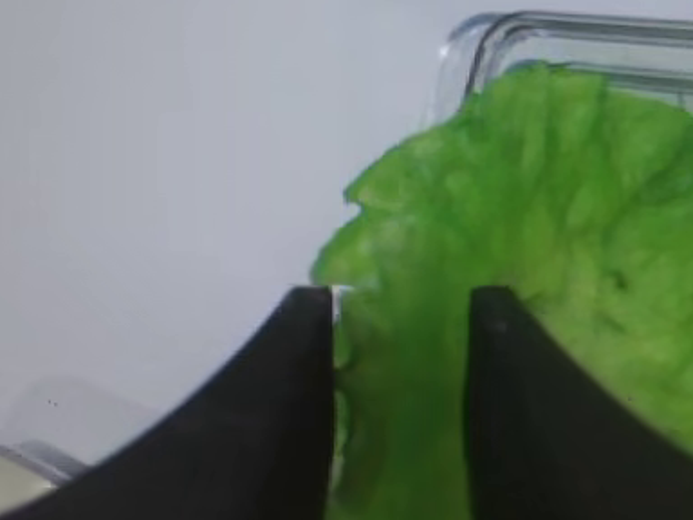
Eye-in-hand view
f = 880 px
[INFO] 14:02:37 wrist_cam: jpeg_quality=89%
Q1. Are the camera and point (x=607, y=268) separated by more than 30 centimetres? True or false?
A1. false

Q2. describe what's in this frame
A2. Two dark, blurry gripper fingers are at a bright green, ruffled leaf that lies over a clear container on a white surface.

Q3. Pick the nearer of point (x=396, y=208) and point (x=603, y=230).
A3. point (x=396, y=208)

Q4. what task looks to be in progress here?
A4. The gripper seems to be picking up or placing a leafy green item at a clear container.

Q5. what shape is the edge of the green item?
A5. Wavy and irregular

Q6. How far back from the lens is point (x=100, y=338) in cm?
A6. 31.3

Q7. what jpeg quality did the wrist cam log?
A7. The wrist cam logged a jpeg quality of 89%.

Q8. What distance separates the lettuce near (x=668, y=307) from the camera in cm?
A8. 16.7

